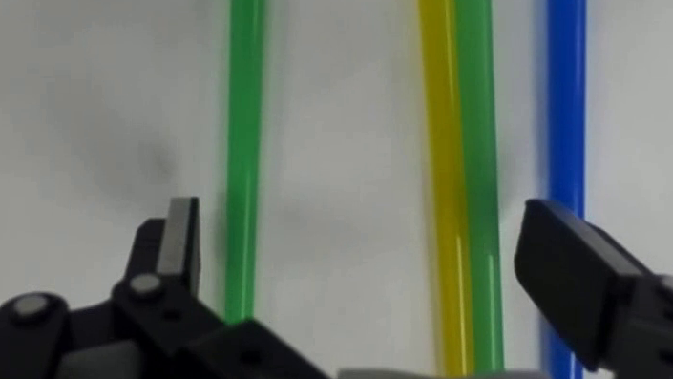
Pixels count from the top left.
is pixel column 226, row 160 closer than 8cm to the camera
no
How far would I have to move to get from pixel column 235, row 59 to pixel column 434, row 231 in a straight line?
6.9cm or so.
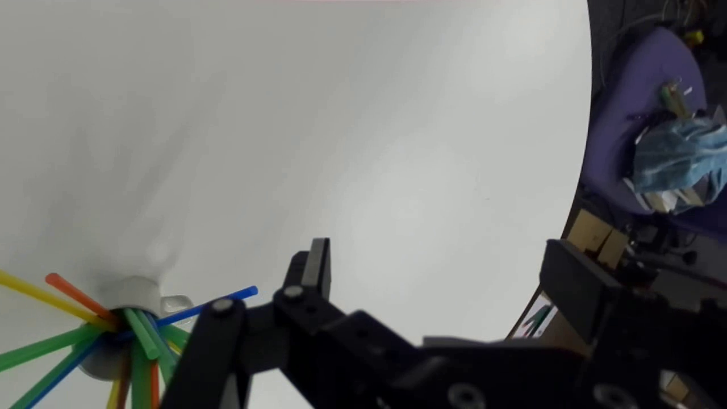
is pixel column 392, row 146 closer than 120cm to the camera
yes
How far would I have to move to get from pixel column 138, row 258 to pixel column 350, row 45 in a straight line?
39.6cm or so.
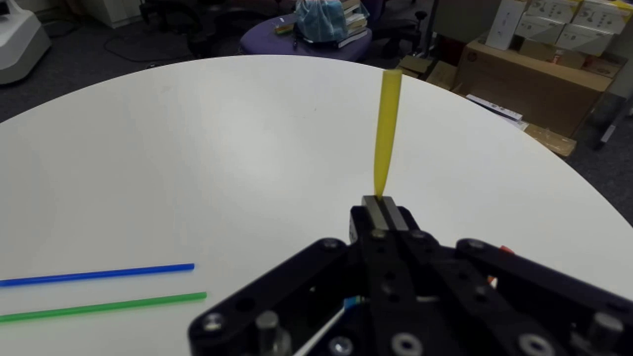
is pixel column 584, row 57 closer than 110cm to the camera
no
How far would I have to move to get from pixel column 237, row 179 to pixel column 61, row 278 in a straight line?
27.5cm or so.
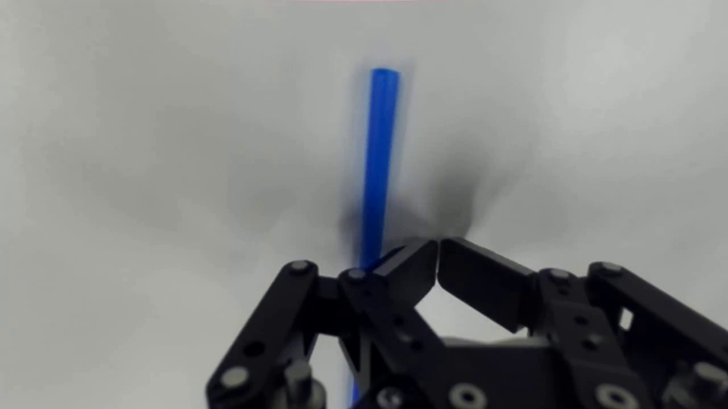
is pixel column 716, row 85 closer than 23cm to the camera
yes
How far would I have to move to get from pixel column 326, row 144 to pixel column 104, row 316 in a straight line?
11.6cm or so.
